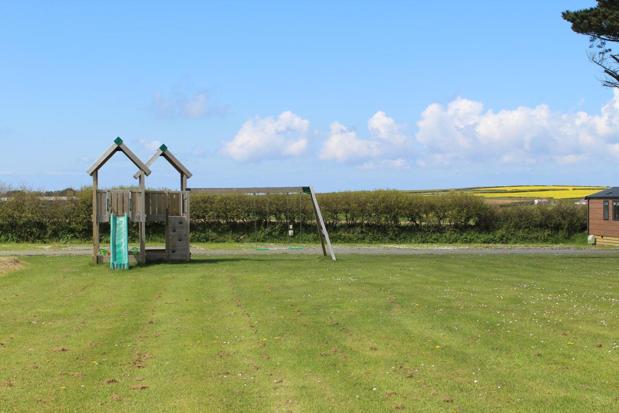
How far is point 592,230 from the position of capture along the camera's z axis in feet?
136

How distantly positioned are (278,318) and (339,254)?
57.6 feet

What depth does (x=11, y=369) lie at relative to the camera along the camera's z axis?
7.68 meters

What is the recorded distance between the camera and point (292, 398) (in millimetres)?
6578

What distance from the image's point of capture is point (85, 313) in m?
11.4

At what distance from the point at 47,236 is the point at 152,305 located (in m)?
25.9

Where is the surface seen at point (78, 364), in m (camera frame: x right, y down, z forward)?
(-3.19, 2.18, 7.88)

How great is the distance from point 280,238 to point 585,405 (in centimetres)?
3044

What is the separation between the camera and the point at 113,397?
21.7ft

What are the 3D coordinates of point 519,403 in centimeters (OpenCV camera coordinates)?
(236, 222, 643)

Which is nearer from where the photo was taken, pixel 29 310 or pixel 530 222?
pixel 29 310

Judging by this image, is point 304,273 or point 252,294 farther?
point 304,273

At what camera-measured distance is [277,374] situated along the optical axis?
743 centimetres

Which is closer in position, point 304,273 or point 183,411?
point 183,411

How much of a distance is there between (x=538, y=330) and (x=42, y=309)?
9.71 meters

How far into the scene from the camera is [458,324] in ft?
32.9

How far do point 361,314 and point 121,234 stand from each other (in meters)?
11.3

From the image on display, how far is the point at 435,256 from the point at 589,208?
21.0m

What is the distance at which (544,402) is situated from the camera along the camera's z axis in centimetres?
643

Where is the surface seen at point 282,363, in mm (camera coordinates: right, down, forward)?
(-373, 2163, 7867)

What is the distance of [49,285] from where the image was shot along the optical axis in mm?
15375

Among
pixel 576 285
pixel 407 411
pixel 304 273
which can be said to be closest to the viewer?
pixel 407 411

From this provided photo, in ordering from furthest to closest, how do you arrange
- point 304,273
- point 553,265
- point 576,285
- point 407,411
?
1. point 553,265
2. point 304,273
3. point 576,285
4. point 407,411
